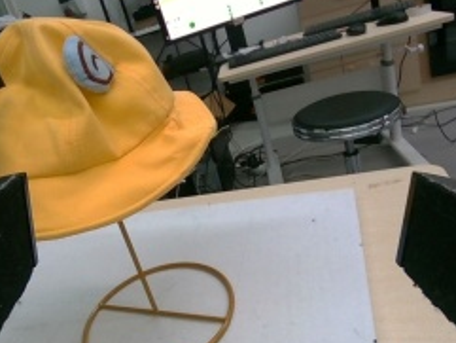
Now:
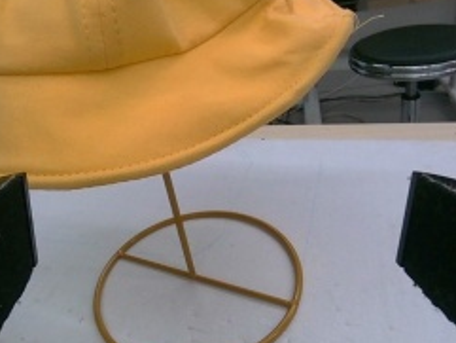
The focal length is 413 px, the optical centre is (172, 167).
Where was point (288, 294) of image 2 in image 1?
[224, 313]
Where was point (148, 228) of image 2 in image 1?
[120, 283]
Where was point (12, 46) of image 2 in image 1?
[21, 165]
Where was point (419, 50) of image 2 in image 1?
[347, 114]
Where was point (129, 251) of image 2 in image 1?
[108, 302]
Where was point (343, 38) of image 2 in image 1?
[206, 141]
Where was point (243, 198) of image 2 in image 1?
[193, 250]
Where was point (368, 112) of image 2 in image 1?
[325, 170]
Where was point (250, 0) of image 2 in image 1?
[155, 125]
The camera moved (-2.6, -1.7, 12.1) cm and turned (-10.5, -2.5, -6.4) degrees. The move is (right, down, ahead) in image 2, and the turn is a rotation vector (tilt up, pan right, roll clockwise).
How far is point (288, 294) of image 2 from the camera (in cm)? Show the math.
In image 1: (224, 313)
Lens distortion: small
Corrected for the turn = (224, 313) rotated by (10.5, 2.5, 6.4) degrees = (228, 238)
Shift in x = 228 - 288 = -60 px
Pixels from centre = 228 - 172 = 56 px
Depth = (focal length × move right - pixels from centre × move ahead) / shift = (413 × (-2.6) - 56 × 12.1) / (-60) = (-1073.8 - 677.6) / (-60) = -1751.4 / (-60) = 29.2 cm
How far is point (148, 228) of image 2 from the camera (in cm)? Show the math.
In image 1: (120, 283)
Lens distortion: small
Corrected for the turn = (120, 283) rotated by (10.5, 2.5, 6.4) degrees = (132, 199)
Shift in y = 199 - 228 = -29 px
Pixels from centre = 199 - 167 = 32 px
Depth = (focal length × move down - pixels from centre × move ahead) / shift = (413 × (-1.7) - 32 × 12.1) / (-29) = (-702.1 - 387.2) / (-29) = -1089.3 / (-29) = 37.6 cm
